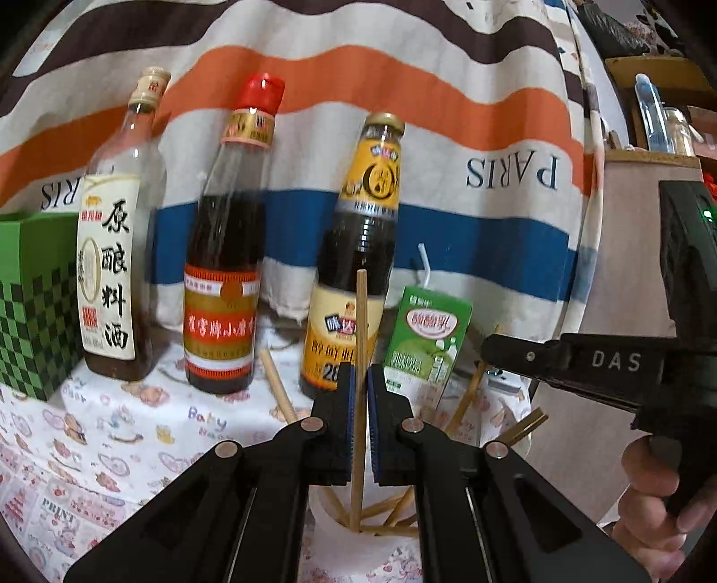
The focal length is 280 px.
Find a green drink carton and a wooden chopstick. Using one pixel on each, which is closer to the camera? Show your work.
Green drink carton: at (431, 322), depth ≈ 24.3 cm
Wooden chopstick: at (272, 375), depth ≈ 19.0 cm
Comparison: 19.0 < 24.3
Closer to the camera: wooden chopstick
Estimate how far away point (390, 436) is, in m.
0.079
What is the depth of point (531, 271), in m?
0.200
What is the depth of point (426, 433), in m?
0.074
